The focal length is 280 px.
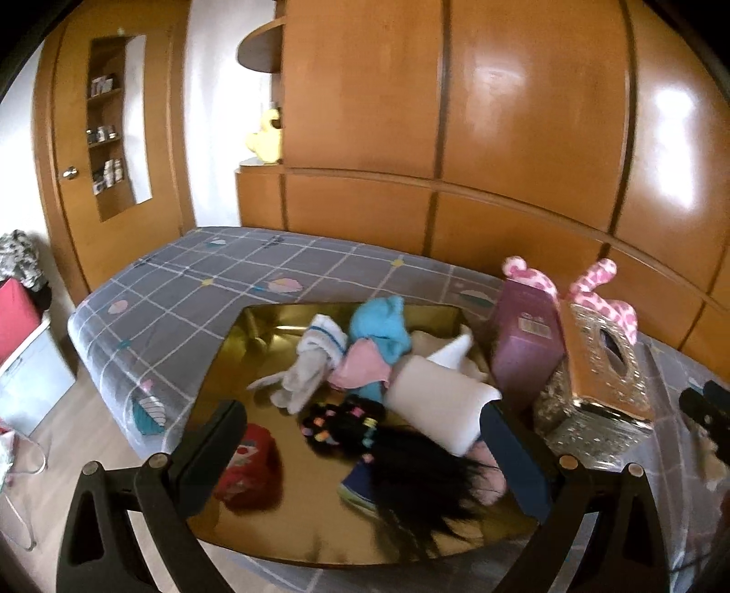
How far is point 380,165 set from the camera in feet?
1.747

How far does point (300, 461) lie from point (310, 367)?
94 mm

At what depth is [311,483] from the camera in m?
0.214

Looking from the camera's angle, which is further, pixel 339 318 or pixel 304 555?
pixel 339 318

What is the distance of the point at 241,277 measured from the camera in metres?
0.505

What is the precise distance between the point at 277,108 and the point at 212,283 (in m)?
0.522

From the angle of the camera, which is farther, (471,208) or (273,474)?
(471,208)

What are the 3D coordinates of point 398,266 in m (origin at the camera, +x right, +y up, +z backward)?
(0.070, 0.100, -0.534)

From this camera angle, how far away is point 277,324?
362 mm

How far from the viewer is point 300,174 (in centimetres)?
62.1

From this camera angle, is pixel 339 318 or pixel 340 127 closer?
pixel 339 318

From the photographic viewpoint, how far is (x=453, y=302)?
0.443m

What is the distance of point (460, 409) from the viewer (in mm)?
202

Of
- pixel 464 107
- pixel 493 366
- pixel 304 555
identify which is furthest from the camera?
pixel 464 107

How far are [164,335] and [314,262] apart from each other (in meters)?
0.315

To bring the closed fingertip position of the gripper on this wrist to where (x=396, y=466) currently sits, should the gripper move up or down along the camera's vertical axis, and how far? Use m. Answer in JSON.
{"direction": "down", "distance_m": 0.071}

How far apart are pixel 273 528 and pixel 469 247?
0.581m

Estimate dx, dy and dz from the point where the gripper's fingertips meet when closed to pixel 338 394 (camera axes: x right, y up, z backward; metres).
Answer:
(-0.024, -0.044, -0.154)

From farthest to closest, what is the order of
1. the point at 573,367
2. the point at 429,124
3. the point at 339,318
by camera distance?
the point at 429,124
the point at 339,318
the point at 573,367

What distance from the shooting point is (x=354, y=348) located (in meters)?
0.292

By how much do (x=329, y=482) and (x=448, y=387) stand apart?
13.3cm

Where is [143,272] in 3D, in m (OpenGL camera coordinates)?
(-0.546, 0.116, -0.533)

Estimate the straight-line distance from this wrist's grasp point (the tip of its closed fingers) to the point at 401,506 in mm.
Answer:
117

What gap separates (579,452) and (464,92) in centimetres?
58.3

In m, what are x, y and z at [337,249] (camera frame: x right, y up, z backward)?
(-0.054, 0.149, -0.593)

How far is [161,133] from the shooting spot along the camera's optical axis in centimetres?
111.4

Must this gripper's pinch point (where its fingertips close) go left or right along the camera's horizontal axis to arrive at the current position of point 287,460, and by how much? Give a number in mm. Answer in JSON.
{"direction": "left", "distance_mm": 69}
